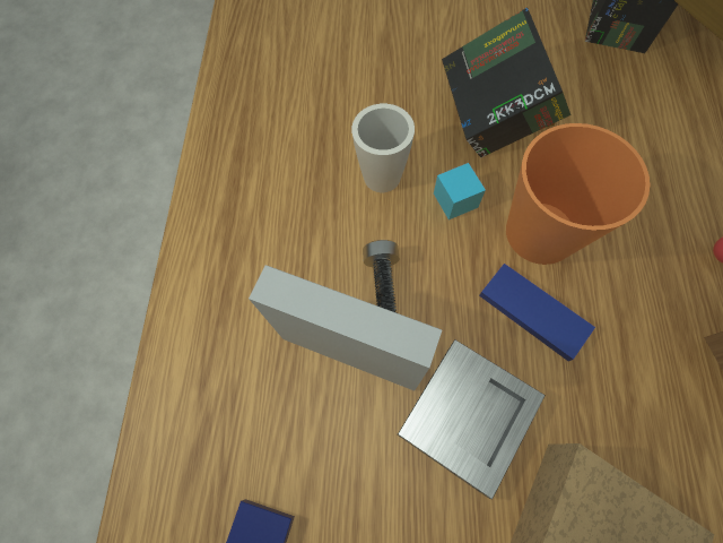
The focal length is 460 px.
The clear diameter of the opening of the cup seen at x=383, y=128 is 4.1 cm.
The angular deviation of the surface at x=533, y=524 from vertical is 0 degrees.
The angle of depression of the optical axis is 69 degrees.
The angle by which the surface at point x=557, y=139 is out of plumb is 8 degrees.
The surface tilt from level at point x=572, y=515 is 25 degrees.
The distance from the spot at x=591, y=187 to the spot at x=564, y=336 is 12.2 cm.
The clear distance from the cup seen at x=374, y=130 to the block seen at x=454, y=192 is 2.9 cm.
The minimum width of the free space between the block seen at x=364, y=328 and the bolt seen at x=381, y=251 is 1.4 cm.
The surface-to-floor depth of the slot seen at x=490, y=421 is 1.4 cm.
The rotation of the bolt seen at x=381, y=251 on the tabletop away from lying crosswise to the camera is 85 degrees.
